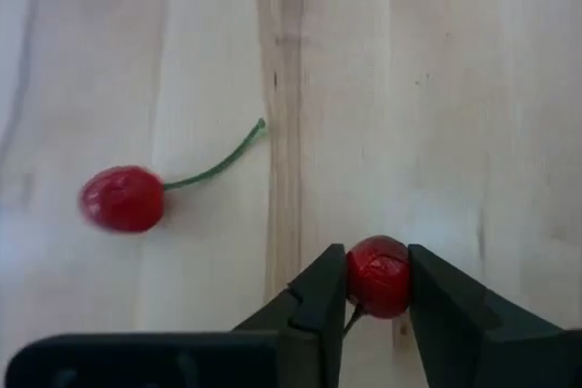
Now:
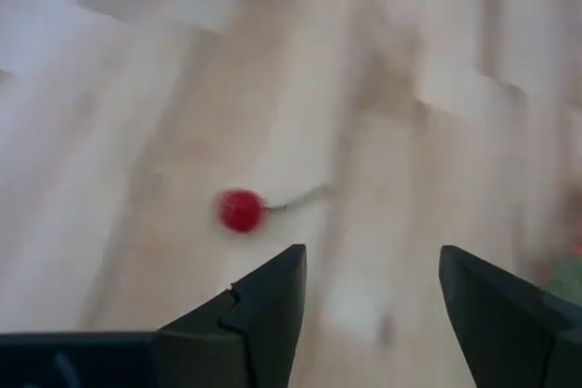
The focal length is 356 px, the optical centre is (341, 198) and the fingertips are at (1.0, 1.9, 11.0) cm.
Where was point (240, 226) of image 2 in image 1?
[128, 225]
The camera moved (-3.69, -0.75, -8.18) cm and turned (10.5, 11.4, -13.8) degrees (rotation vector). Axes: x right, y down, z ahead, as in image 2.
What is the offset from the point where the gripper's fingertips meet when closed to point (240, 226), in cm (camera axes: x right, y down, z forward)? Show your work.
In image 1: (128, 225)
Lens distortion: small
Corrected for the turn = (128, 225) rotated by (-10.5, -11.4, 13.8) degrees = (3, 230)
Shift in x = 3 - 240 = -237 px
Pixels from centre = 3 - 341 = -338 px
Depth = (focal length * move right - pixels from centre * move ahead) / shift = (356 * (-3.69) - (-338) * (-8.18)) / (-237) = (-1313.64 - 2764.84) / (-237) = -4078.48 / (-237) = 17.2 cm
Right of the camera = (x - centre x) * depth / focal length = (240 - 341) * 17.2 / 356 = -4.9 cm
Down from the camera = (y - centre y) * depth / focal length = (226 - 198) * 17.2 / 356 = 1.4 cm
From the fingertips = (right, down, depth) - fingertips = (-4.9, 1.4, 17.2) - (1.0, 1.9, 11.0) = (-5.9, -0.5, 6.2) cm
Would the fingertips close on that exact spot? no
